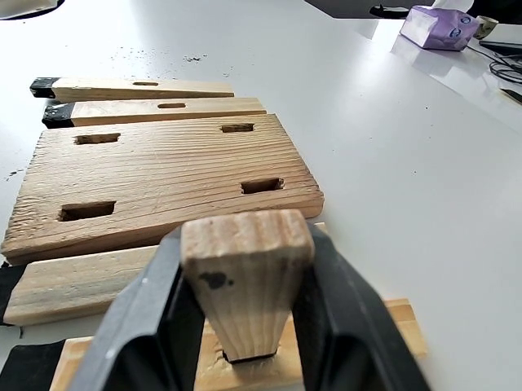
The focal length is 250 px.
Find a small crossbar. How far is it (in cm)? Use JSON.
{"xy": [244, 268], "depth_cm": 6.3}
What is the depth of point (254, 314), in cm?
8.0
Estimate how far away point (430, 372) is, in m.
0.147
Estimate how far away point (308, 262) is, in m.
0.064
